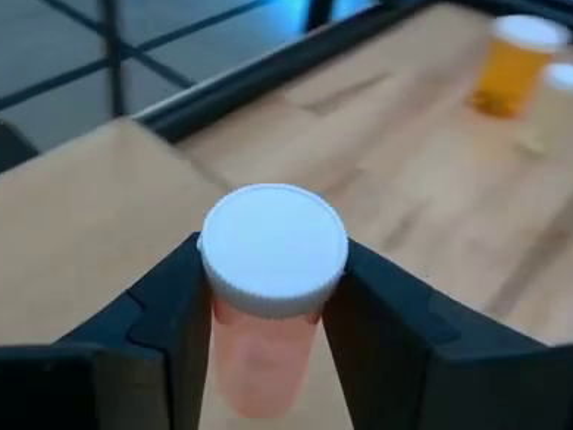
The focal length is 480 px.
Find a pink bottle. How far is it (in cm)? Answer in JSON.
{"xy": [275, 239], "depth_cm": 8.6}
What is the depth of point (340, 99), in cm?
37.8
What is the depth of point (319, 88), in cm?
38.7
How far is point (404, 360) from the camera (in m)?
0.063
